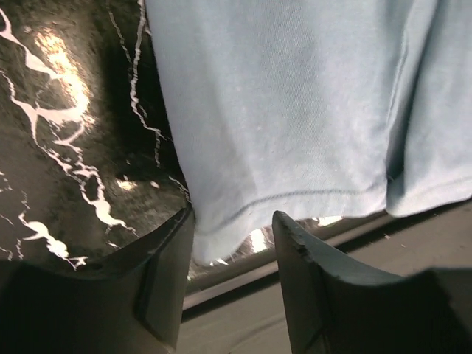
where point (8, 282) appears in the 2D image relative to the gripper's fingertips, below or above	below
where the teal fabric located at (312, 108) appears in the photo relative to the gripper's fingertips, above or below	above
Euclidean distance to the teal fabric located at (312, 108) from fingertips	71 mm
